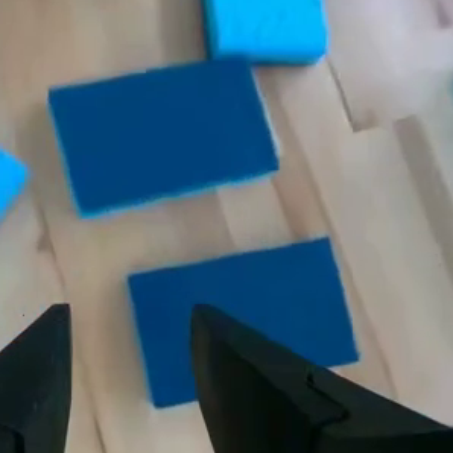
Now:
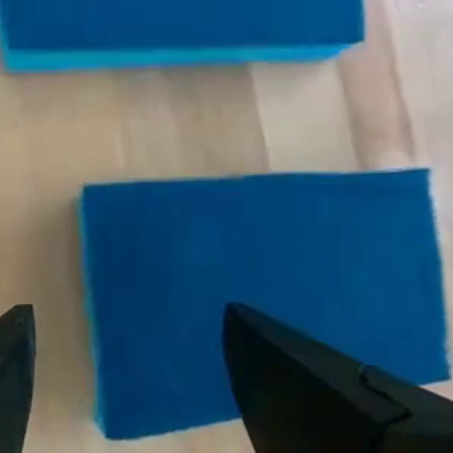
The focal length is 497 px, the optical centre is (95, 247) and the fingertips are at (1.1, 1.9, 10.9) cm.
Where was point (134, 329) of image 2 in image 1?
[164, 350]
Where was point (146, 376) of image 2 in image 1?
[174, 372]
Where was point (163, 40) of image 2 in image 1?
[162, 190]
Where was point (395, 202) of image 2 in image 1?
[312, 260]
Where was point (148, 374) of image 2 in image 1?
[175, 372]
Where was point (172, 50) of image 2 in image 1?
[168, 192]
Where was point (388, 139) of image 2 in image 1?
[311, 220]
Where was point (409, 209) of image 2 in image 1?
[321, 264]
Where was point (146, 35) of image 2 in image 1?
[153, 189]
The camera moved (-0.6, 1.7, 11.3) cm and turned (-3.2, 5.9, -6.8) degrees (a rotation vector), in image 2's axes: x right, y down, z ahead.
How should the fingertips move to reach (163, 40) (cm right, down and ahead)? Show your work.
In image 1: (162, 190)
Lens distortion: small
With the camera's turn undone = (162, 190) rotated by (3.2, -5.9, 6.8) degrees = (119, 168)
Shift in y = 168 - 40 = 128 px
Pixels from centre = 168 - 247 = -79 px
Depth = (focal length * move down - pixels from centre * move ahead) / shift = (497 * 1.7 - (-79) * 11.3) / 128 = (844.9 - (-892.7)) / 128 = 1737.6 / 128 = 13.6 cm
Right of the camera = (x - centre x) * depth / focal length = (163 - 95) * 13.6 / 497 = 1.9 cm
Down from the camera = (y - centre y) * depth / focal length = (40 - 247) * 13.6 / 497 = -5.7 cm
Offset = (right, down, depth) - fingertips = (1.9, -5.7, 13.6) - (1.1, 1.9, 10.9) = (0.8, -7.6, 2.7) cm
Would the fingertips close on that exact spot? no
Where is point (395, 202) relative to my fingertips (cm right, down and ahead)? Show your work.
In image 1: (312, 260)
Lens distortion: small
With the camera's turn undone = (312, 260) rotated by (3.2, -5.9, 6.8) degrees = (252, 254)
Shift in x = 252 - 395 = -143 px
Pixels from centre = 252 - 95 = 157 px
Depth = (focal length * move right - pixels from centre * move ahead) / shift = (497 * (-0.6) - 157 * 11.3) / (-143) = (-298.2 - 1774.1) / (-143) = -2072.3 / (-143) = 14.5 cm
Right of the camera = (x - centre x) * depth / focal length = (395 - 95) * 14.5 / 497 = 8.8 cm
Down from the camera = (y - centre y) * depth / focal length = (202 - 247) * 14.5 / 497 = -1.3 cm
Offset = (right, down, depth) - fingertips = (8.8, -1.3, 14.5) - (1.1, 1.9, 10.9) = (7.7, -3.2, 3.6) cm
Would the fingertips close on that exact spot? no
